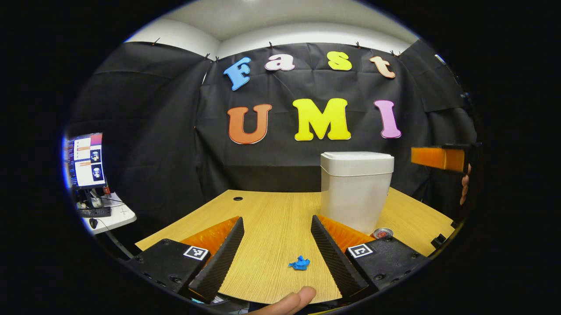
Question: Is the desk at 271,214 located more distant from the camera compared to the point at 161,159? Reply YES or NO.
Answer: NO

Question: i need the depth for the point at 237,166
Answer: Looking through the camera, the point at 237,166 is about 82.8 cm away.

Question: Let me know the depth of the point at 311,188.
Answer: The range from the camera to the point at 311,188 is 77.5 cm.

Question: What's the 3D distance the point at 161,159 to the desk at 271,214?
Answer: The point at 161,159 and the desk at 271,214 sit about 69.1 cm from each other.

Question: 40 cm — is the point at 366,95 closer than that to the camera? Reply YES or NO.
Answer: NO

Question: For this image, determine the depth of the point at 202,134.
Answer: The range from the camera to the point at 202,134 is 82.0 cm.

